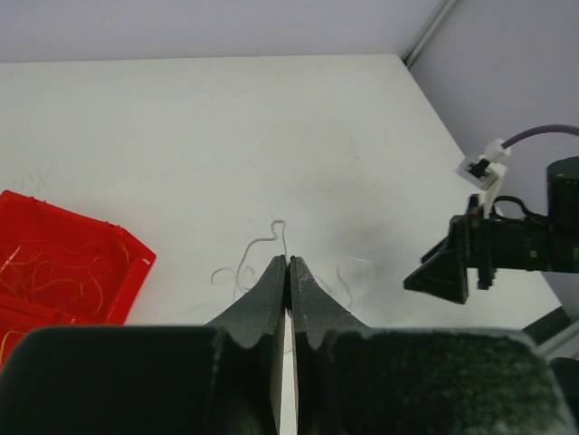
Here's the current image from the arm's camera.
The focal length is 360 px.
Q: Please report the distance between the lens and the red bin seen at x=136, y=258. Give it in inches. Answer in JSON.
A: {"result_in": 17.5}
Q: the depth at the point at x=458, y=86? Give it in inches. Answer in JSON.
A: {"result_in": 33.4}
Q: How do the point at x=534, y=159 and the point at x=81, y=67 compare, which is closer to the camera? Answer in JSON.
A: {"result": "point at x=81, y=67"}
